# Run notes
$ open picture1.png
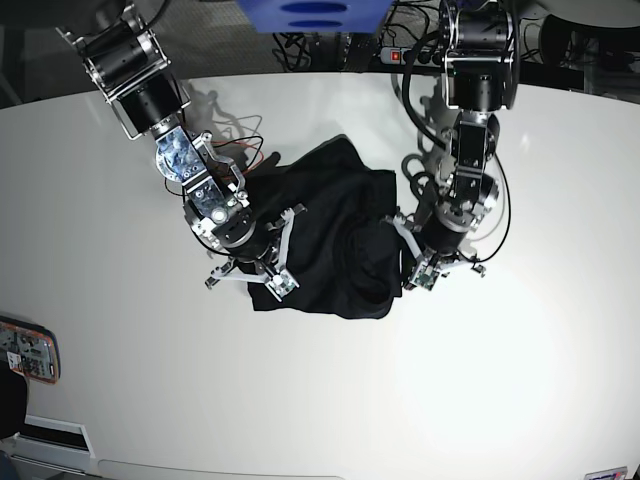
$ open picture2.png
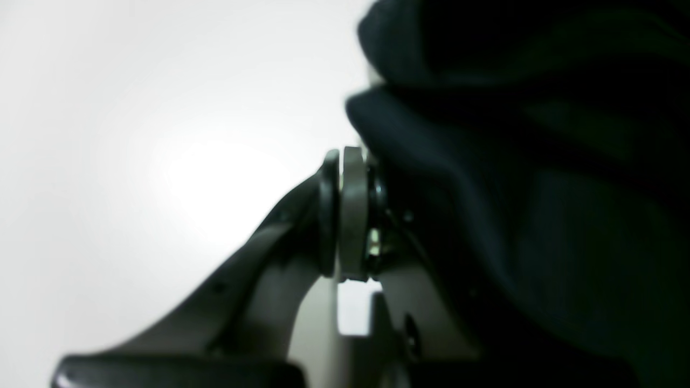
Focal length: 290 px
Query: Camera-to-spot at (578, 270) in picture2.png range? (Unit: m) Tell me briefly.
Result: 0.116 m.
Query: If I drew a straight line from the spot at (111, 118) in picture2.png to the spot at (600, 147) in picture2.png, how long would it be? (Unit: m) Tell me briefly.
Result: About 0.225 m, straight-line.
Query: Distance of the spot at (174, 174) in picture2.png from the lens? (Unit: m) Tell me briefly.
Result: Somewhere near 0.135 m.
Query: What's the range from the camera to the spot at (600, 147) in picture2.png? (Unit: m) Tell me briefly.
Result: About 0.120 m.
